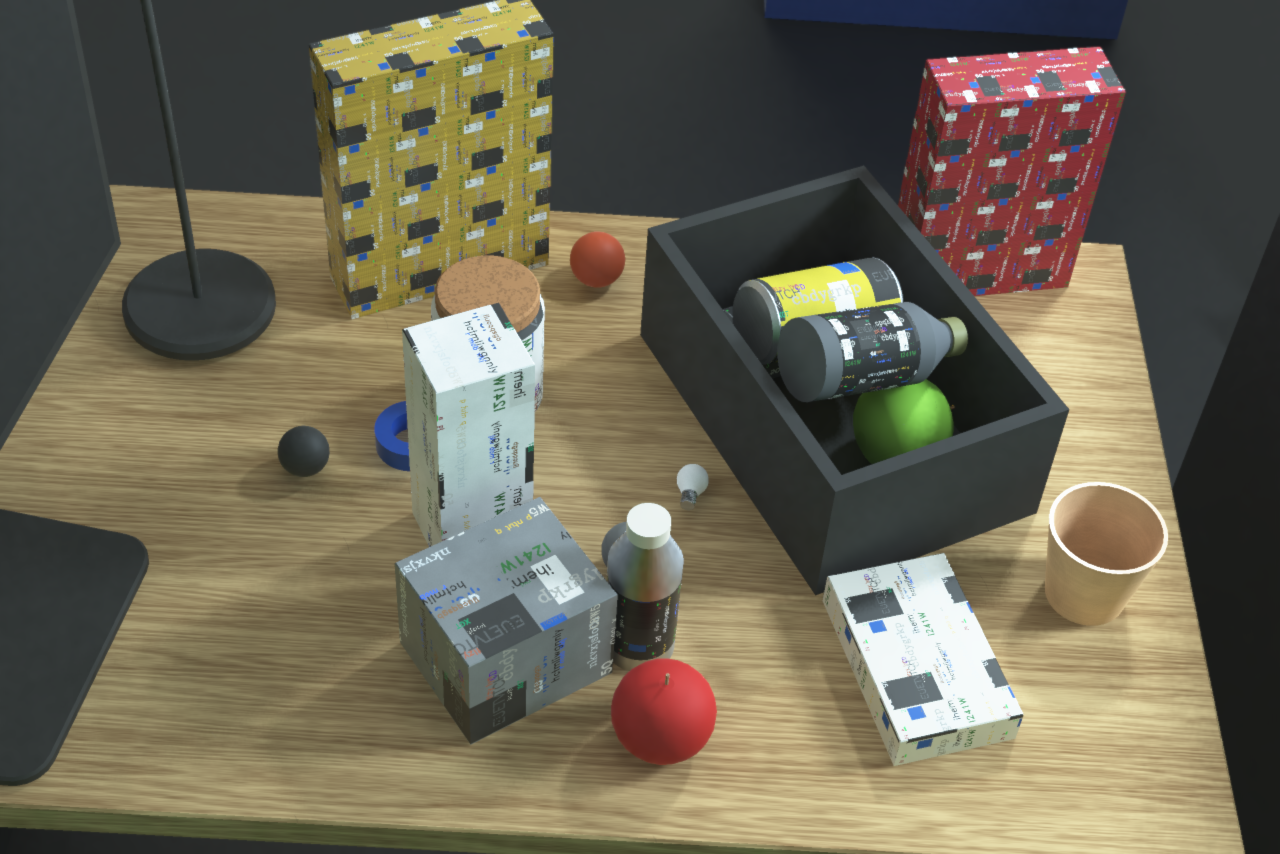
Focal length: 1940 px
[request] If I'm looking through this camera, how far away is the ball near 303,451? Tell me briefly.
[reply] Approximately 1.48 meters.
[request] Depth to the box near 1010,163, please. Tell me briefly.
[reply] Looks like 1.57 meters.
[request] depth of the surface at 593,641
Tell me briefly.
[reply] Roughly 1.35 meters.
